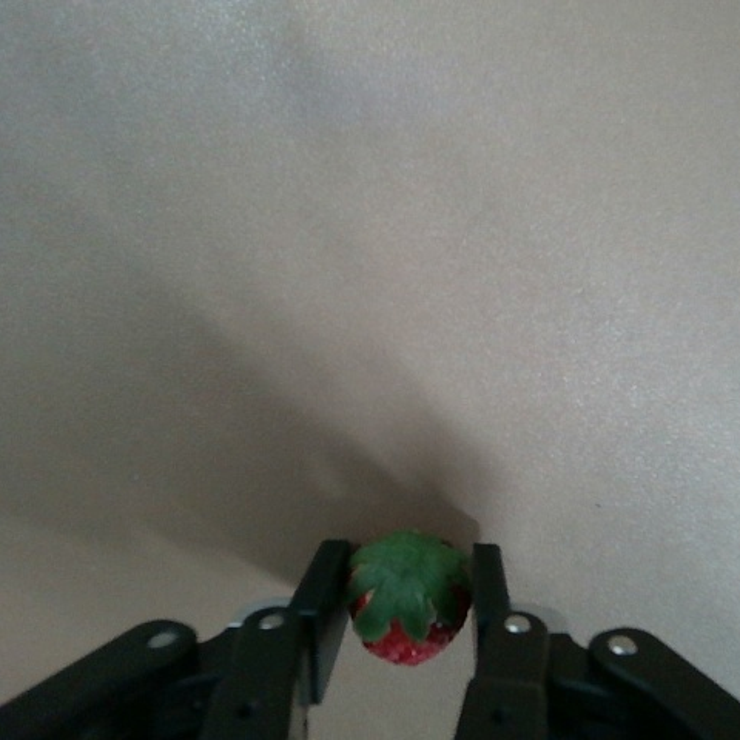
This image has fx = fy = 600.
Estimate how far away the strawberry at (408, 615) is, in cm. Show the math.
Real size ≈ 3.1 cm
Opposite edges: (408, 531), (408, 665)
Size in pixels = 665 - 531 = 134 px
Depth = focal length × real size / size in pixels = 600 × 3.1 / 134 = 13.9 cm
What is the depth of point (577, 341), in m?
0.15
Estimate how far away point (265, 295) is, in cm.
14.5
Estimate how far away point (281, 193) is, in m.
0.14
